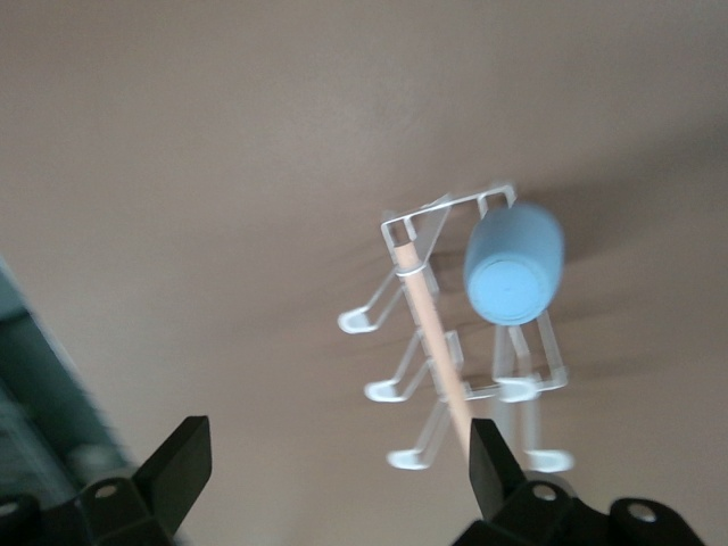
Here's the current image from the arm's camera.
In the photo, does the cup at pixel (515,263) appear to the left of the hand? no
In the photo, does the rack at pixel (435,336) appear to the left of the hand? no
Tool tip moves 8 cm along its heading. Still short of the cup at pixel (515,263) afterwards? yes
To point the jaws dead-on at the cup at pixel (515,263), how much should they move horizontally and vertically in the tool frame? Shift 10.5 cm to the right and 6.1 cm up.
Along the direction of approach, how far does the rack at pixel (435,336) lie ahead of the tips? Still 13.9 cm.
